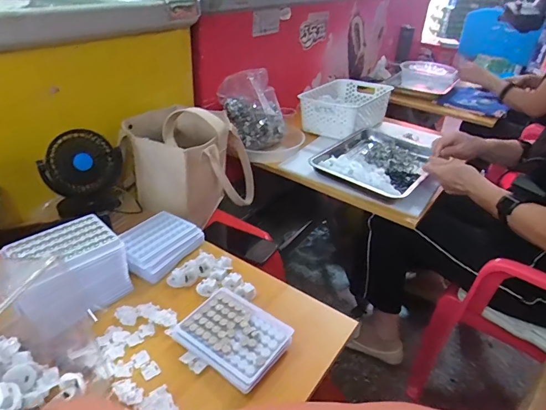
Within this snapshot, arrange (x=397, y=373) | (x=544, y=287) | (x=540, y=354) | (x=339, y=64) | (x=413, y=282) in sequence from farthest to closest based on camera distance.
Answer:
1. (x=339, y=64)
2. (x=413, y=282)
3. (x=397, y=373)
4. (x=540, y=354)
5. (x=544, y=287)

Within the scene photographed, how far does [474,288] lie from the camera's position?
877 mm

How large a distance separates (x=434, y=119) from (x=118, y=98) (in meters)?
1.360

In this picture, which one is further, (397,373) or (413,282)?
(413,282)

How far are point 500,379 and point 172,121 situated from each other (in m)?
1.168

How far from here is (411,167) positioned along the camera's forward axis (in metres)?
1.079

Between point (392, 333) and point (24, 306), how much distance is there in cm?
94.5

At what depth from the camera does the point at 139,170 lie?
29.31 inches

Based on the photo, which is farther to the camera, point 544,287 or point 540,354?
point 540,354

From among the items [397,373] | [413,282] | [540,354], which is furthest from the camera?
[413,282]

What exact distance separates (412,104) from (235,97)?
0.925 m

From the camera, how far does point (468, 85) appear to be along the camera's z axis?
5.873ft

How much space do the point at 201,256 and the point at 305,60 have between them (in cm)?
100.1

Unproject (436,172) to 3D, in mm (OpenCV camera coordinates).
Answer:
(383, -77, 935)

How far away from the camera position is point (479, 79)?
1678mm

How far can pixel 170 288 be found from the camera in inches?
23.93

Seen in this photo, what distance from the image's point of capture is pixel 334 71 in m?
1.594

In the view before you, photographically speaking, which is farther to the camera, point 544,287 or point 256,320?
point 544,287

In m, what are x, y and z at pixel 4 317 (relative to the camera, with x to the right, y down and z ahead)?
(-0.305, 0.128, 0.453)

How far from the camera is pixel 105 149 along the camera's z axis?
66.8 cm

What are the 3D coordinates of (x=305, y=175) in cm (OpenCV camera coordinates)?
(8.1, -7.3, 99.8)

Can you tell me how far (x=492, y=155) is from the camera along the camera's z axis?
100.2cm

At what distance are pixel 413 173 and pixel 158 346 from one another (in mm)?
794
